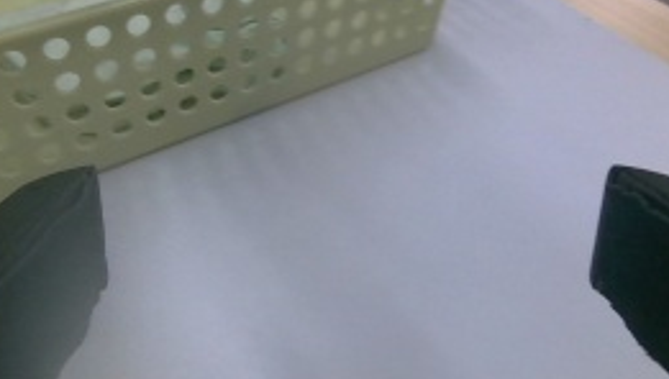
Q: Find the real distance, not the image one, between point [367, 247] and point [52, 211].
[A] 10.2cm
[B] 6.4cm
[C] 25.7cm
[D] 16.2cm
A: [D] 16.2cm
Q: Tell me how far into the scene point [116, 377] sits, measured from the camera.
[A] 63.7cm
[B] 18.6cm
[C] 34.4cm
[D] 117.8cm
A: [B] 18.6cm
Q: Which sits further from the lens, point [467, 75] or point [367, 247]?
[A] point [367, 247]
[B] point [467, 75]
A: [B] point [467, 75]
